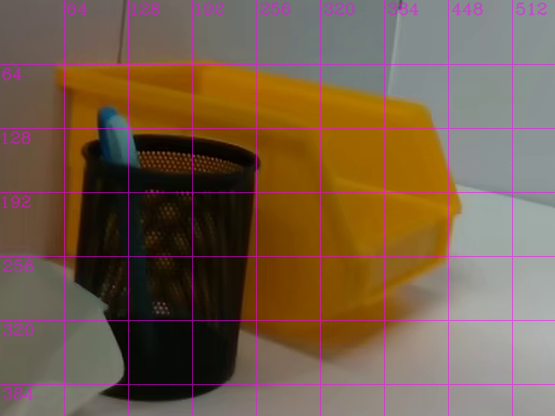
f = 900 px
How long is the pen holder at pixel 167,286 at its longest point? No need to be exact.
I make the pen holder at pixel 167,286 about 0.13m.
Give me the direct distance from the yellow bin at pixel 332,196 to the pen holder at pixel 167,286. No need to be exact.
Estimated: 0.10m.
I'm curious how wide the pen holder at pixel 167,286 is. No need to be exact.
roughly 0.08m
